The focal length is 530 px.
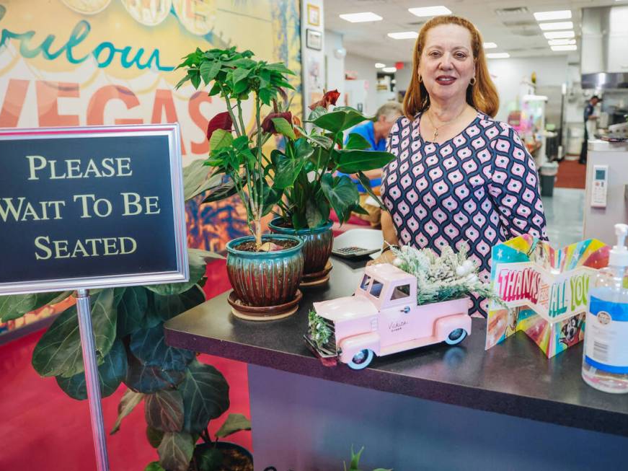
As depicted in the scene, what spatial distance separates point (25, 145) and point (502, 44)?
1562cm

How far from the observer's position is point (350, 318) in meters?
1.01

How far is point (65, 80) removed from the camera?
3.73 m

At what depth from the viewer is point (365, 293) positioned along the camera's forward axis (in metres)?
1.09

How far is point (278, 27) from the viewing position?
5.89 meters

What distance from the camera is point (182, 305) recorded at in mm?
1540

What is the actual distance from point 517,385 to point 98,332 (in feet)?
3.26

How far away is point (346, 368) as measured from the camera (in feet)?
3.37

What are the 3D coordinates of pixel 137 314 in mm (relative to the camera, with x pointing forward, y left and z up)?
(1457, 485, -216)

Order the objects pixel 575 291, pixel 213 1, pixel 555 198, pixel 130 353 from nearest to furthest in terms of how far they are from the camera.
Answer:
pixel 575 291 < pixel 130 353 < pixel 213 1 < pixel 555 198

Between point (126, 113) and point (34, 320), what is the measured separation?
1.71 m

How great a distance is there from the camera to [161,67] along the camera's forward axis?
14.7ft

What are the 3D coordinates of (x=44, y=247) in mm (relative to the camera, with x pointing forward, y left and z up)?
(1102, 561, -26)

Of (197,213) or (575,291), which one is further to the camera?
(197,213)

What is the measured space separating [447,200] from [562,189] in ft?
35.0

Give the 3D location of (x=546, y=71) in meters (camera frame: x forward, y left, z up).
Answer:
(18.20, -7.90, 5.55)

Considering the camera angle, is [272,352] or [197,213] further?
[197,213]

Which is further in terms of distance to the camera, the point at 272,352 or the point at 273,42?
the point at 273,42

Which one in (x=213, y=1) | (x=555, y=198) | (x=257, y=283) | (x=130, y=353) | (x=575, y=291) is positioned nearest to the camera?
(x=575, y=291)

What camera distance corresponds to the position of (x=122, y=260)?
1.14m

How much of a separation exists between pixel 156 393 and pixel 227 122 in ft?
2.85

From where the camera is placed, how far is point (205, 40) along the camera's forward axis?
493 cm

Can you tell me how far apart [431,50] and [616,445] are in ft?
3.79
